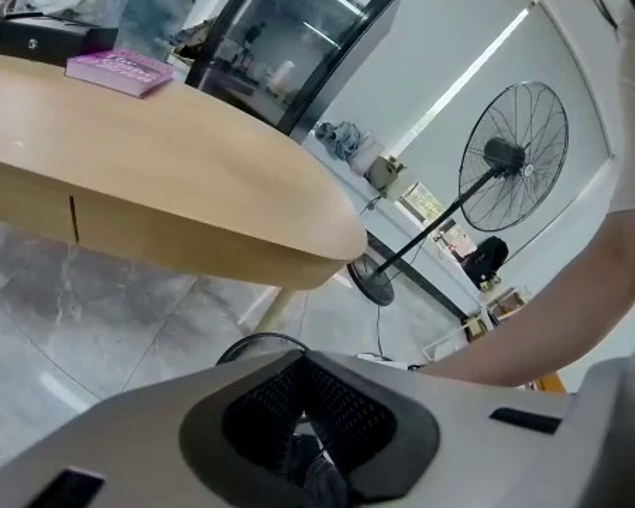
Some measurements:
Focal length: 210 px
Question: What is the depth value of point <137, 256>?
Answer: It's roughly 20.0 cm from the lens.

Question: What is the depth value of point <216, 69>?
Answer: It's roughly 49.5 cm from the lens.

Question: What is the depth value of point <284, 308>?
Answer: It's roughly 52.7 cm from the lens.

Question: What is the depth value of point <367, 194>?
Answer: It's roughly 147.4 cm from the lens.

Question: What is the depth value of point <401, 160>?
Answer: It's roughly 151.6 cm from the lens.

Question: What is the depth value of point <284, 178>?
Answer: It's roughly 38.3 cm from the lens.

